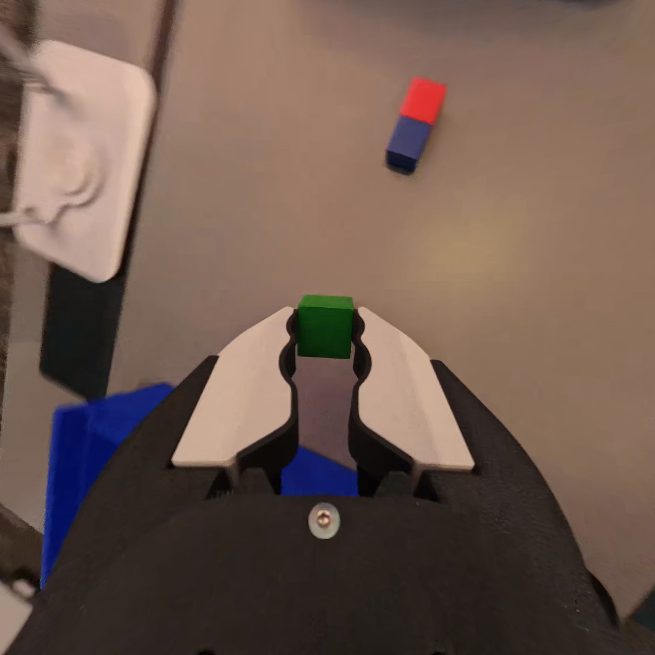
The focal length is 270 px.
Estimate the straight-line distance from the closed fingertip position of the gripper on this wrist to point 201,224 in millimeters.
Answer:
214

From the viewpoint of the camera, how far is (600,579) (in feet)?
0.776

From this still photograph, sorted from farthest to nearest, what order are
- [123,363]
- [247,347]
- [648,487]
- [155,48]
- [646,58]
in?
[123,363], [155,48], [648,487], [646,58], [247,347]

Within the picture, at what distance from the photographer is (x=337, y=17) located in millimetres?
227

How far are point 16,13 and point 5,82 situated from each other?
3.08 inches

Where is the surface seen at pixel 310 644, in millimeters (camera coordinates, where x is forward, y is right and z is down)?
(37, -2, 43)

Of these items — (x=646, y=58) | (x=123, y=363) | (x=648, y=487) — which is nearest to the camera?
(x=646, y=58)

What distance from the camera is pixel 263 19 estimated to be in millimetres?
242

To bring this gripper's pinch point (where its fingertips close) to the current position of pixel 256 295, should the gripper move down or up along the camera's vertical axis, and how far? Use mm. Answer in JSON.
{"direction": "up", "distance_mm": 25}

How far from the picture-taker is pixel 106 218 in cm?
30.8

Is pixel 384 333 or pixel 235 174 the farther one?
pixel 235 174

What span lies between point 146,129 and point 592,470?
519 millimetres

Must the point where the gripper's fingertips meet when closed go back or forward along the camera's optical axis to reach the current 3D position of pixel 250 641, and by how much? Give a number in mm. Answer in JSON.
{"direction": "back", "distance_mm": 107}

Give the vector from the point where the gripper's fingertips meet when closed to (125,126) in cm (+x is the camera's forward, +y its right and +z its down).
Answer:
(14.1, -20.9, -20.2)

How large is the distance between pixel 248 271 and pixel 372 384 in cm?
22.8

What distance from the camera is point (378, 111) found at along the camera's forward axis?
0.229m

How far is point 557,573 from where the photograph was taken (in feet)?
0.154

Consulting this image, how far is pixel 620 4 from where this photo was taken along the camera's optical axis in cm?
18.4

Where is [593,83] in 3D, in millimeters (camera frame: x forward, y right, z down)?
(193, 187, -171)

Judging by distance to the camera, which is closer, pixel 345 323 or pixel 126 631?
pixel 126 631

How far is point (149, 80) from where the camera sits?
27.3 cm

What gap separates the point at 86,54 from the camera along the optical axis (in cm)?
28.5

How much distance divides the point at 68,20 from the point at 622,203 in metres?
0.547

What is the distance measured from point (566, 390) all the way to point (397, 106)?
0.268 meters

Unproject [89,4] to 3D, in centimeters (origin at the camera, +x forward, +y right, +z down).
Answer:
(28.1, -24.3, -32.9)

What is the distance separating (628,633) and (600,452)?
6.56 inches

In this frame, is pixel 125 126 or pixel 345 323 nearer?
pixel 345 323
